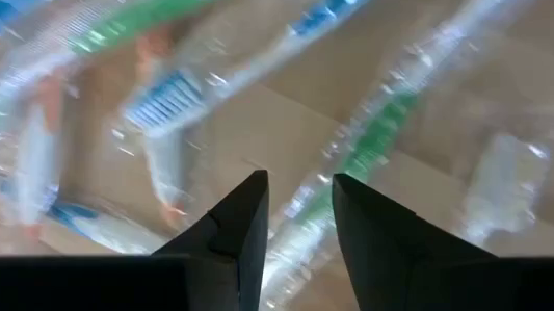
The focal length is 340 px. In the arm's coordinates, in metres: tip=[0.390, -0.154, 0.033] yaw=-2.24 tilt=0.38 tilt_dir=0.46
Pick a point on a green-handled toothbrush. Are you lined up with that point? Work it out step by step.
Green-handled toothbrush: at (361, 150)
Spot straight below the gripper: (311, 171)
Gap right in the image ≈ 0.018 m
Gap up in the image ≈ 0.010 m
Image right, in the arm's axes = (cos(yaw), sin(yaw)) = (cos(-2.24), sin(-2.24)) = (-0.620, -0.784)
Image up, in the arm's axes = (-sin(yaw), cos(yaw)) = (0.784, -0.620)
Move = gap right × image right + gap up × image up = 0.018 × (-0.620, -0.784) + 0.010 × (0.784, -0.620) = (-0.003, -0.020) m
Goal = tip + move = (0.390, -0.154) + (-0.003, -0.020) = (0.387, -0.174) m
Length of the move = √((-0.003)² + (-0.020)²) = 0.02022 m
Lined up (within 0.02 m)? 0.02022 ≥ 0.02, so no
